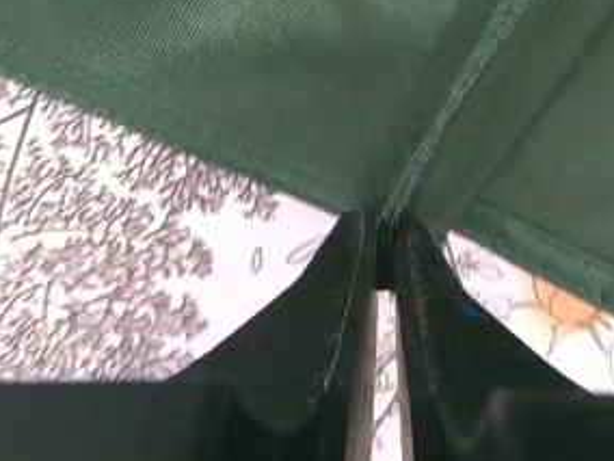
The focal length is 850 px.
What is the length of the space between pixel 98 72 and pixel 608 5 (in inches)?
3.32

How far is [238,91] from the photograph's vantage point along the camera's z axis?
143 millimetres

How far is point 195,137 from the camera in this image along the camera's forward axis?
149 millimetres

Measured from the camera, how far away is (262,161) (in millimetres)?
151

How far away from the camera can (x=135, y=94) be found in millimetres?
145

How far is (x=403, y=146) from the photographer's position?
146 mm

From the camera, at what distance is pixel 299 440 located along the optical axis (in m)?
0.07

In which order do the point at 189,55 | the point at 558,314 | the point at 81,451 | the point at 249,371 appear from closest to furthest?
1. the point at 81,451
2. the point at 249,371
3. the point at 189,55
4. the point at 558,314

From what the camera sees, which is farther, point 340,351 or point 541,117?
point 541,117

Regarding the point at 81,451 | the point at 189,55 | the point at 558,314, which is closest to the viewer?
the point at 81,451

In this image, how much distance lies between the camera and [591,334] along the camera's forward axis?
0.17 m

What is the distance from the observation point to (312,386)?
80mm

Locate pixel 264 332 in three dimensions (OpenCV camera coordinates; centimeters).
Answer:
(-0.4, 1.1, 9.5)

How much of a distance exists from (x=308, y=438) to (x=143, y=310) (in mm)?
107

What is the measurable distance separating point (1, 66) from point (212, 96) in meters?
0.04

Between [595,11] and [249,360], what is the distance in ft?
0.27

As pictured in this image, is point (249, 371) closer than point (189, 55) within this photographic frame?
Yes

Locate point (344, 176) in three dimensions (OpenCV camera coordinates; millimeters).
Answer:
(7, -10, 151)

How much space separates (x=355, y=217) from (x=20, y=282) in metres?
0.07

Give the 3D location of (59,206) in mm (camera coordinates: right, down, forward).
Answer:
(-45, -5, 160)

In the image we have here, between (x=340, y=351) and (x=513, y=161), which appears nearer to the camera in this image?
(x=340, y=351)

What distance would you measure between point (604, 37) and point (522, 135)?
0.02 metres

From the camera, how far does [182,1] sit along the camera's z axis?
13.4 cm
